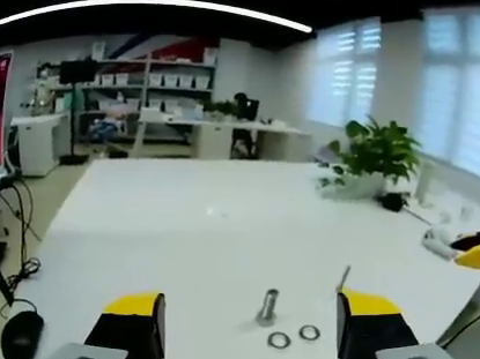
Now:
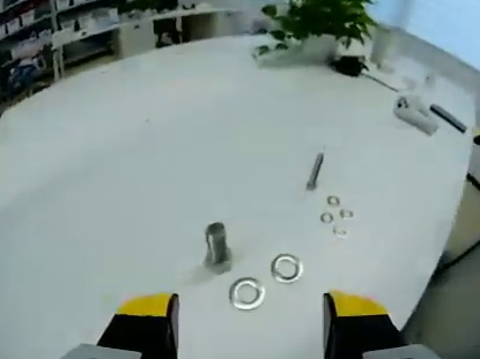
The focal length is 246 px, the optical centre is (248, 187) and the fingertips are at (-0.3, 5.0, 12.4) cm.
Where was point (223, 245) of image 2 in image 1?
[274, 304]
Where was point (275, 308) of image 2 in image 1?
[297, 355]
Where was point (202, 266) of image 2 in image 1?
[254, 319]
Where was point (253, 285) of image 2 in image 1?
[286, 338]
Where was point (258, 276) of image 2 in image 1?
[290, 334]
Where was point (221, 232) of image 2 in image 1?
[275, 296]
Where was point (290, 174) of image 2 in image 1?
[326, 276]
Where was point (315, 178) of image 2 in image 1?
[343, 281]
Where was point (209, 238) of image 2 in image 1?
[268, 297]
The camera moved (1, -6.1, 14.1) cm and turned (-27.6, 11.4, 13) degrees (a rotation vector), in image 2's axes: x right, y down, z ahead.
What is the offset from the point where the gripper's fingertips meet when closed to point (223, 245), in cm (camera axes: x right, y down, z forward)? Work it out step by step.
Same point in image 1: (274, 304)
Lens distortion: too large to triangulate
Depth ≈ 22.9 cm
Right of the camera = (x - centre x) × depth / focal length = (223 - 248) × 22.9 / 246 = -2.3 cm
Down from the camera = (y - centre y) × depth / focal length = (245 - 187) × 22.9 / 246 = 5.4 cm
Offset = (right, down, depth) - fingertips = (-2.3, 5.4, 22.9) - (-0.3, 5.0, 12.4) = (-2.0, 0.4, 10.5) cm
Between the fingers? no
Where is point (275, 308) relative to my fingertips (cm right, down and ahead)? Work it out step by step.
Same point in image 1: (297, 355)
Lens distortion: too large to triangulate
Depth ≈ 22.8 cm
Right of the camera ≈ 2.8 cm
Down from the camera ≈ 12.4 cm
Offset = (right, down, depth) - fingertips = (2.8, 12.4, 22.8) - (-0.3, 5.0, 12.4) = (3.1, 7.4, 10.4) cm
Between the fingers? no
